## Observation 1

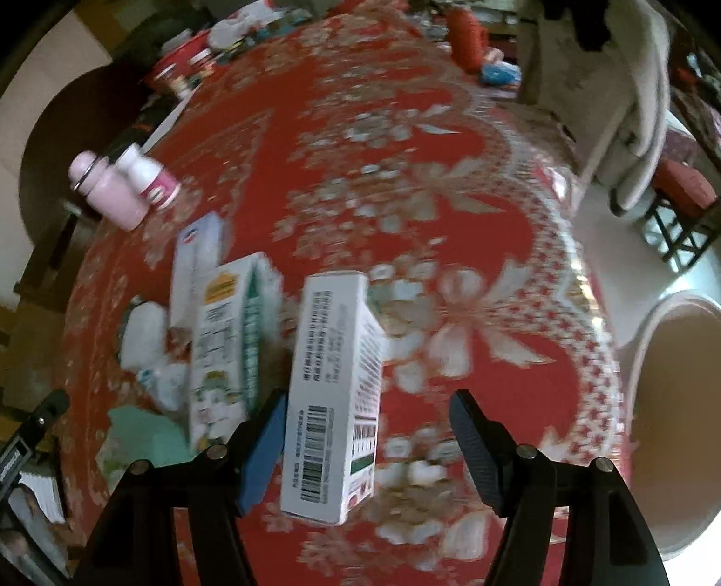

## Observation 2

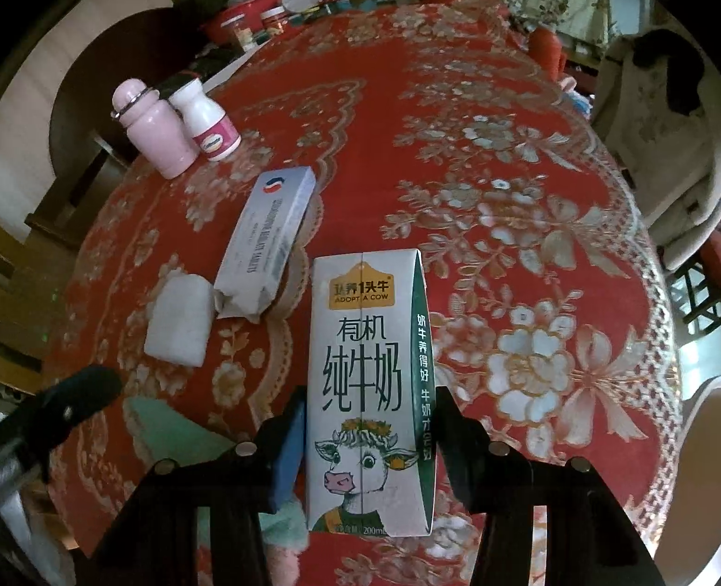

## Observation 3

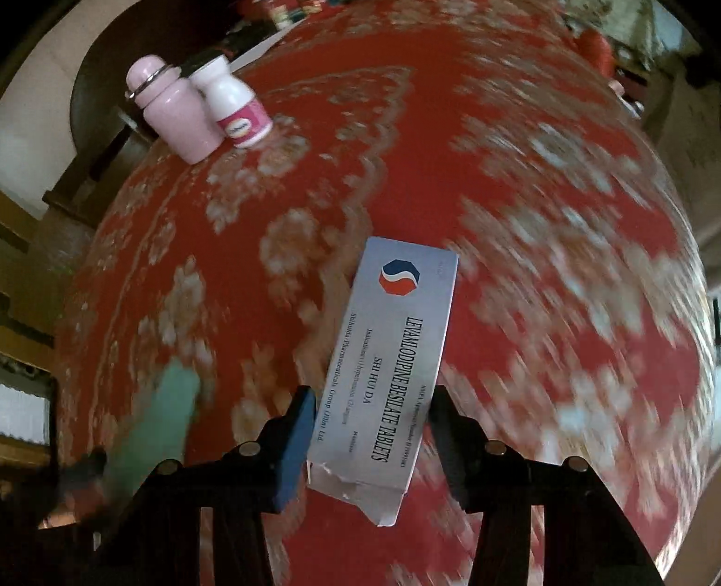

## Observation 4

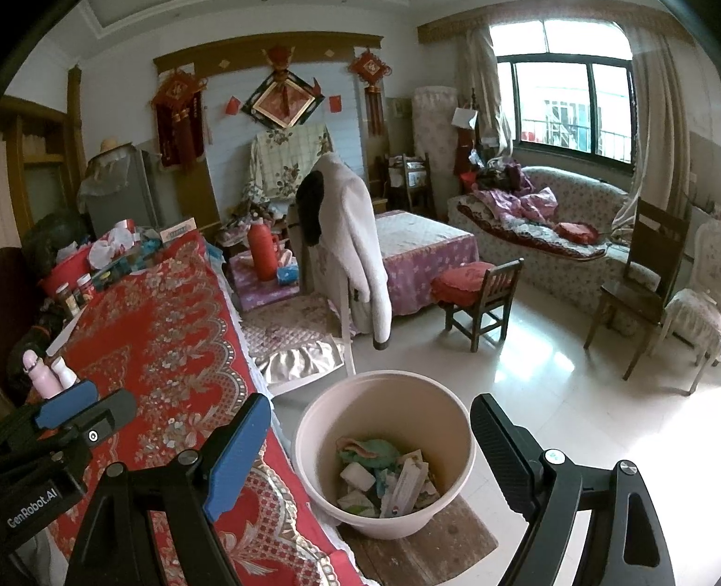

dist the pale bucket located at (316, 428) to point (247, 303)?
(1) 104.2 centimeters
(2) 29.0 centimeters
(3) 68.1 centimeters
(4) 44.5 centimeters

(1) 104.2 centimeters

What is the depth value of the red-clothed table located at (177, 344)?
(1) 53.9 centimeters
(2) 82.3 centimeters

(1) 53.9 centimeters

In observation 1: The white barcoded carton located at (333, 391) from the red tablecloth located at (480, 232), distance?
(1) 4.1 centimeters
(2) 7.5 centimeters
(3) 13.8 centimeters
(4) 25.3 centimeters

(3) 13.8 centimeters

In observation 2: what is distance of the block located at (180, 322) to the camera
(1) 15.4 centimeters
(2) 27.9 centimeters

(1) 15.4 centimeters

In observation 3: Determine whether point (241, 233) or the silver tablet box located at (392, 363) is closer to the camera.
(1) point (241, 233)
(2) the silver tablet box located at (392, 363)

(2) the silver tablet box located at (392, 363)

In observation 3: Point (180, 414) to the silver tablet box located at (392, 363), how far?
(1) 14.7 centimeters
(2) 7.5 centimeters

(1) 14.7 centimeters

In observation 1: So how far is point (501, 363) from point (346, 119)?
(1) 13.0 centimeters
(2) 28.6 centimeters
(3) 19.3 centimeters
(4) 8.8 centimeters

(2) 28.6 centimeters

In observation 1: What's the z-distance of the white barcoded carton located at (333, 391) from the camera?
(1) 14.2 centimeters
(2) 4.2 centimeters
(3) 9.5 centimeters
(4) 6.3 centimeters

(3) 9.5 centimeters

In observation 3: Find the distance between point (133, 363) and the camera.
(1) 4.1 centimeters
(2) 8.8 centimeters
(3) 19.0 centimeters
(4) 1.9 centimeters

(3) 19.0 centimeters

